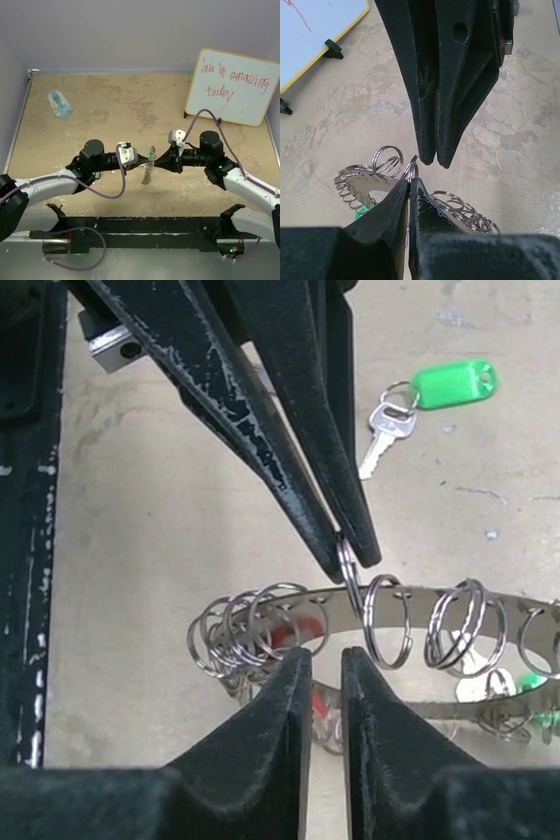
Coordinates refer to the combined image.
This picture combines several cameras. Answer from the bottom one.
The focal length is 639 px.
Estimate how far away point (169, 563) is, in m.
0.333
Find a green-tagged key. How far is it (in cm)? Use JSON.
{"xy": [452, 384], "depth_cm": 35.0}
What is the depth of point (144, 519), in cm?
34.8
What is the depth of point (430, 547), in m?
0.318
